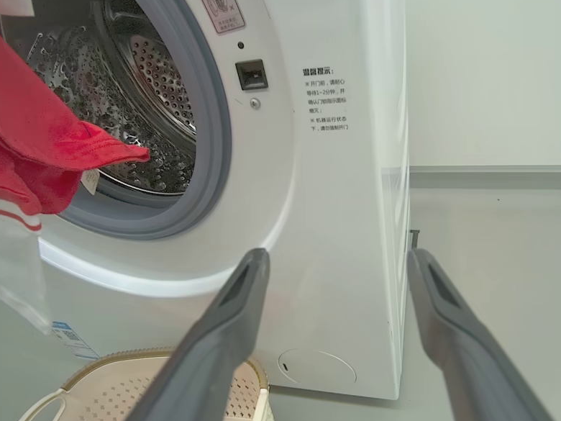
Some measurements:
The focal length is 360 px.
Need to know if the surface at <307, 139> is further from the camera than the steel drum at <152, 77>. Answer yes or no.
no
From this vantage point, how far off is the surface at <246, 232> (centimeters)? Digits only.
36.9
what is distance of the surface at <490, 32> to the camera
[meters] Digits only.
0.661
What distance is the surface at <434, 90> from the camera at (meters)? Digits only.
0.767
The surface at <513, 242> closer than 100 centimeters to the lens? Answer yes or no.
yes
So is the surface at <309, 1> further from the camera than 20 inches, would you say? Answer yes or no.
no
